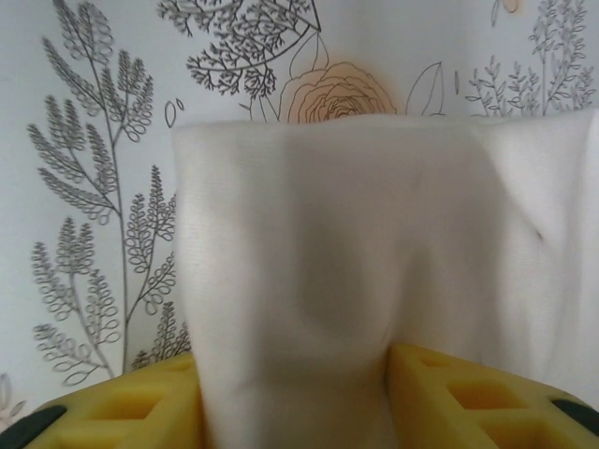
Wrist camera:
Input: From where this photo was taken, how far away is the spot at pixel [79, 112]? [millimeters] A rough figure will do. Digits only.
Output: 81
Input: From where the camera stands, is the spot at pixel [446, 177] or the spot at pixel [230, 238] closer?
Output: spot at pixel [230, 238]
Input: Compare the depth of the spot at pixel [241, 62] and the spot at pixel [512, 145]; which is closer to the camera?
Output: spot at pixel [241, 62]
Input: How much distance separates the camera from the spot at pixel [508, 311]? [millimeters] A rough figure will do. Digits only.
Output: 121
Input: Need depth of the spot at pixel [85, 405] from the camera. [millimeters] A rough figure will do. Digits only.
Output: 64
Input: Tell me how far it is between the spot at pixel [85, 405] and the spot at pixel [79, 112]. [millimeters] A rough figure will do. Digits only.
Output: 61
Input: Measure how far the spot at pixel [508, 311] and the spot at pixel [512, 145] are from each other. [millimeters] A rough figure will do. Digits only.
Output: 56
